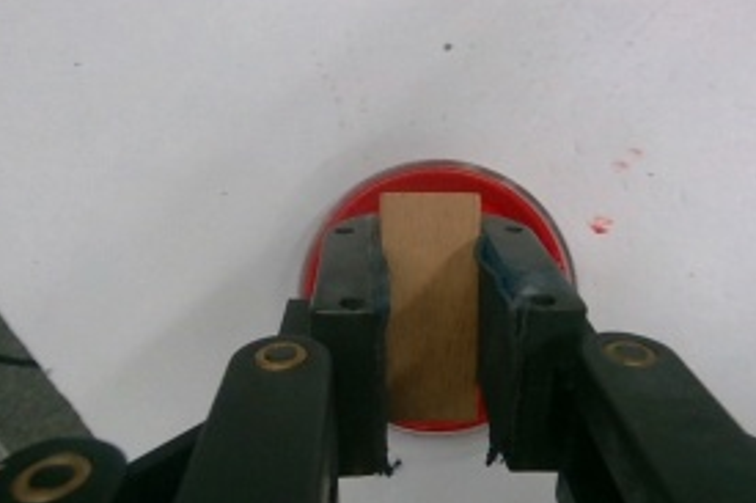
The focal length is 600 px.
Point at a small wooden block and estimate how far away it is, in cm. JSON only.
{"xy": [430, 221], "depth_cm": 9.7}
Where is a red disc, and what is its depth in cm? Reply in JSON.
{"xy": [435, 174], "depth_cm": 17.0}
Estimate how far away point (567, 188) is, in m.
0.178
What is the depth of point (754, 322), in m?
0.172
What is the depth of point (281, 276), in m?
0.191
